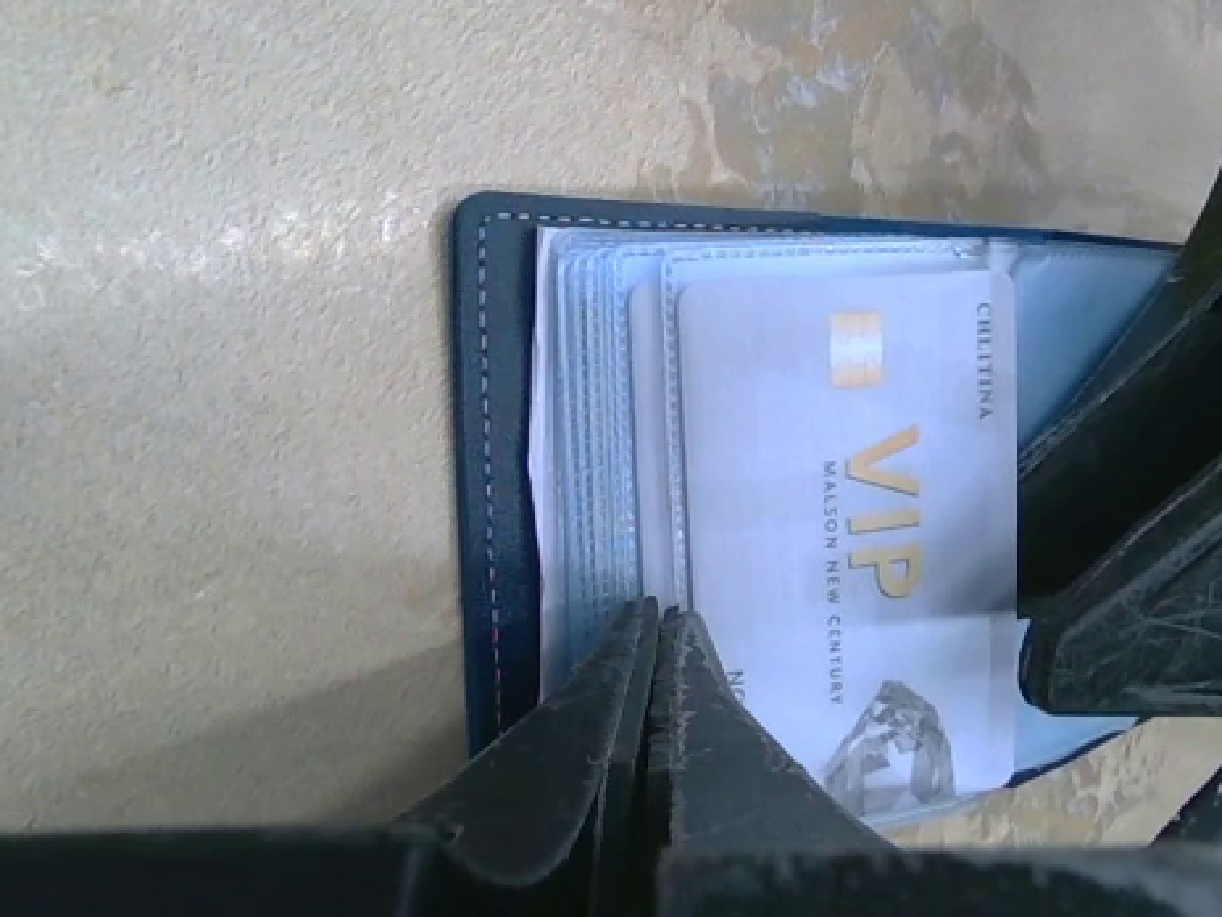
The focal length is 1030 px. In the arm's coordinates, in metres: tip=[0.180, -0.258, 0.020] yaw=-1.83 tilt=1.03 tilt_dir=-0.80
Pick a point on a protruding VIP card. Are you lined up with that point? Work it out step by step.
Protruding VIP card: pixel (846, 401)
Where the gripper would land if it went straight down: (608, 619)
Gap right in the image ≈ 0.025 m
Gap up in the image ≈ 0.032 m
Image right, in the arm's axes = (cos(yaw), sin(yaw)) = (cos(-1.83), sin(-1.83)) = (-0.256, -0.967)
Image up, in the arm's axes = (-sin(yaw), cos(yaw)) = (0.967, -0.256)
Move = gap right * image right + gap up * image up = 0.025 * (-0.256, -0.967) + 0.032 * (0.967, -0.256) = (0.025, -0.032) m
New position = tip + move = (0.180, -0.258) + (0.025, -0.032) = (0.205, -0.290) m
Length of the move = sqrt(0.025^2 + (-0.032)^2) = 0.041 m
Lined up (within 0.02 m)? 0.041 >= 0.02, so no
